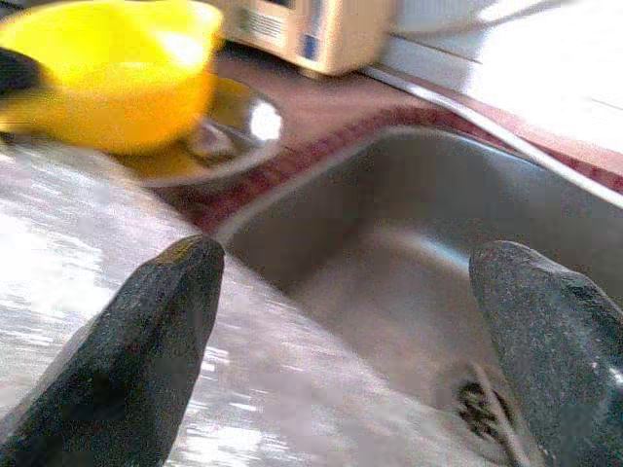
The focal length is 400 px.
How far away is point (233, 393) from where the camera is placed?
0.10 m

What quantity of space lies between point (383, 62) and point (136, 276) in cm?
46.8

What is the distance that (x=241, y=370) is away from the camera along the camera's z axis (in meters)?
0.11

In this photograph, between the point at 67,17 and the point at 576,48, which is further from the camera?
the point at 576,48

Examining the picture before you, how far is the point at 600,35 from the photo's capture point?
354mm

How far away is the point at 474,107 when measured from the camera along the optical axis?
1.352 feet

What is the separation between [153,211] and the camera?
14.4cm

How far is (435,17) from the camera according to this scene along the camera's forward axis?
0.42 m

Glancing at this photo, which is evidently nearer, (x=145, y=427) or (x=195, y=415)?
(x=145, y=427)

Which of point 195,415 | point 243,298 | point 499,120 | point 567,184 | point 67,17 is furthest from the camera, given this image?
point 499,120

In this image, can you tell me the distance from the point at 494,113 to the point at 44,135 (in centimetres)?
40.1

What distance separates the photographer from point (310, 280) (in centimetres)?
36.9

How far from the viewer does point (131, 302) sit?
65 mm

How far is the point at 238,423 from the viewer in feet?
0.32

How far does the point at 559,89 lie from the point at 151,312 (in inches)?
17.86

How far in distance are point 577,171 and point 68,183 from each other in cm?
38.3

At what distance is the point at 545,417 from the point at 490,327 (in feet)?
0.08

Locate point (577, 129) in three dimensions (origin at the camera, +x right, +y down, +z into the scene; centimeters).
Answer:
(27.3, -10.2, 39.3)

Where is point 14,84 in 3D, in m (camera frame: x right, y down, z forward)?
(-0.131, -0.064, 0.170)

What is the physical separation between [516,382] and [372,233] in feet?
1.13

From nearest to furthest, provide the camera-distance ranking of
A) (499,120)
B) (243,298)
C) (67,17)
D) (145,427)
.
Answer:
(145,427)
(243,298)
(67,17)
(499,120)

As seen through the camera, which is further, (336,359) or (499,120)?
(499,120)

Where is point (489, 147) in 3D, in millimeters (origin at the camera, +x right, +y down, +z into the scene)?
(167, -77, 362)
